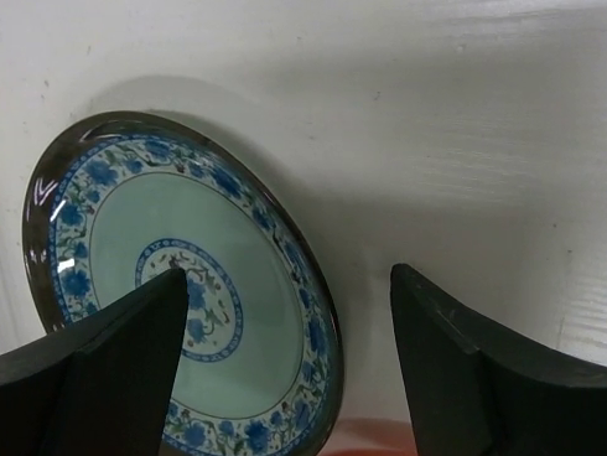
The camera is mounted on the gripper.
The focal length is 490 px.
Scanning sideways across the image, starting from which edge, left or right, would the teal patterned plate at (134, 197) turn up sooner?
Left
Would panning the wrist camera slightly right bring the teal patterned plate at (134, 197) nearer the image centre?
No
